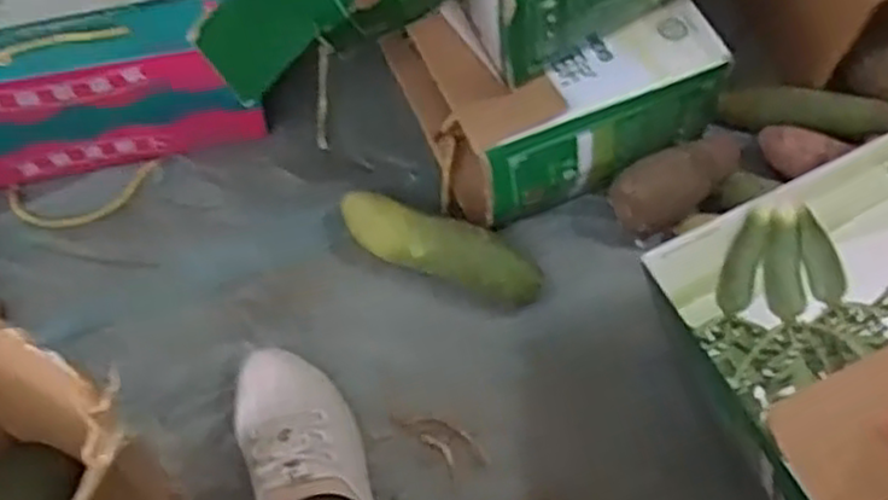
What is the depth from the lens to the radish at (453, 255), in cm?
78.9
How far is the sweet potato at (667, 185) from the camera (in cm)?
82.9
